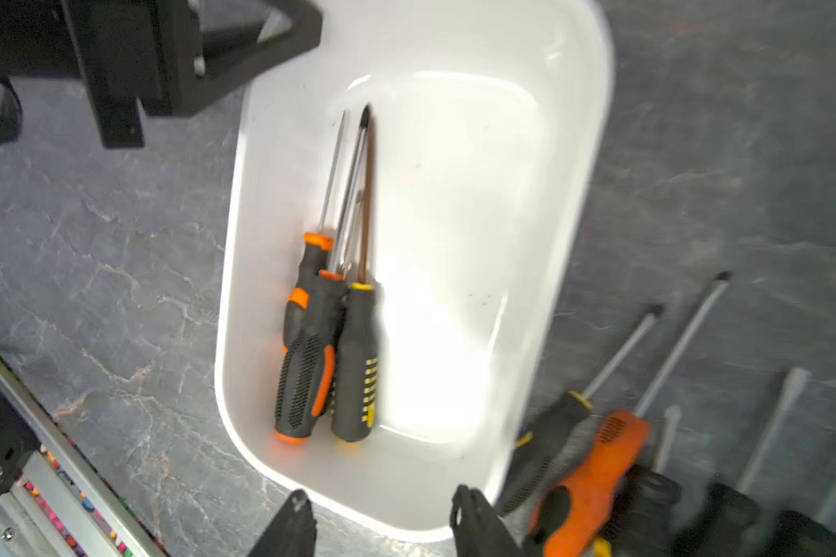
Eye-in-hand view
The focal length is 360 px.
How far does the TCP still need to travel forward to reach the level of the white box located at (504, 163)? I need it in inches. 6.1
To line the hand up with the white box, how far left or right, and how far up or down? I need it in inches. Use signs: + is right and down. [2.7, -2.6]
